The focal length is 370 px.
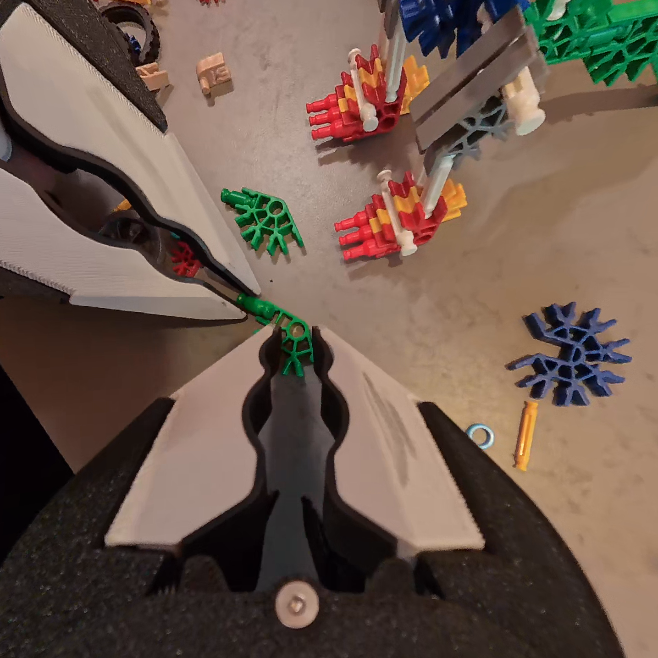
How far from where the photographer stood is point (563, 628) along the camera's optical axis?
0.051 metres

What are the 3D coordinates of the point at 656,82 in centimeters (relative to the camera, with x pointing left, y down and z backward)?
(-11.5, -8.6, -15.3)

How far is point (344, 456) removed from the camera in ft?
0.254

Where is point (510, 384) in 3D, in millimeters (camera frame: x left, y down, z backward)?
(-68, 23, -146)

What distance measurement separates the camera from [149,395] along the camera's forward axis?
16.0 cm

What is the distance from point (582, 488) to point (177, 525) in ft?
0.465

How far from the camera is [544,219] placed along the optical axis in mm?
159

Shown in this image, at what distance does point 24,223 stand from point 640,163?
0.704 feet

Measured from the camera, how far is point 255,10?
197mm

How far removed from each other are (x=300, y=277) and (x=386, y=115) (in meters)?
0.073

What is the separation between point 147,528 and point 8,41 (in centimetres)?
12.4

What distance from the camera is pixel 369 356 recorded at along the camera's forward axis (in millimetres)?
154

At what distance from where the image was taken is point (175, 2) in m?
0.204

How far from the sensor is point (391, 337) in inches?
6.10

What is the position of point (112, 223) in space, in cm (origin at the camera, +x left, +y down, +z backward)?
(10.5, -4.9, -17.5)

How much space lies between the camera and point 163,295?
12.6 cm

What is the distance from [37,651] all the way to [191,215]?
119 millimetres

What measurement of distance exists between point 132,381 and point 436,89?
157mm
